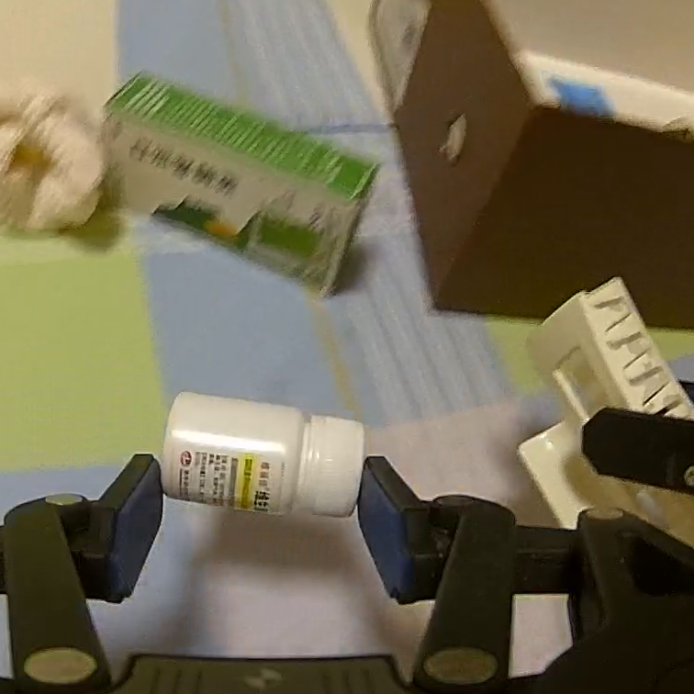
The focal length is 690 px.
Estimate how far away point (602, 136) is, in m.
0.212
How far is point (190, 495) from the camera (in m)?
0.151
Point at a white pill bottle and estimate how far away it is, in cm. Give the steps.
Pixel: (242, 455)
Edges: (254, 511), (270, 403)
Apparent span = √((270 − 254)² + (511 − 403)²) = 109 px
Physical span ≈ 2.5 cm
Depth = focal length × physical span / apparent span = 690 × 2.5 / 109 = 15.8 cm
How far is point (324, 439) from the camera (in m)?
0.153
